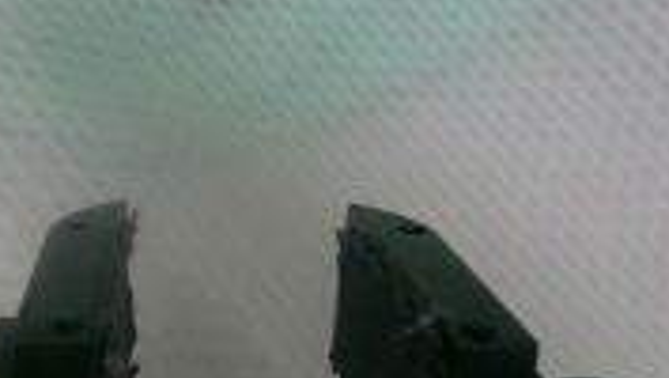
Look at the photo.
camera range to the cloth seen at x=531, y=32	0.18 metres
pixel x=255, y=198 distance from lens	0.16 metres
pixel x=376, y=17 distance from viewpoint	0.18 metres
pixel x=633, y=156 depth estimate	0.18 metres
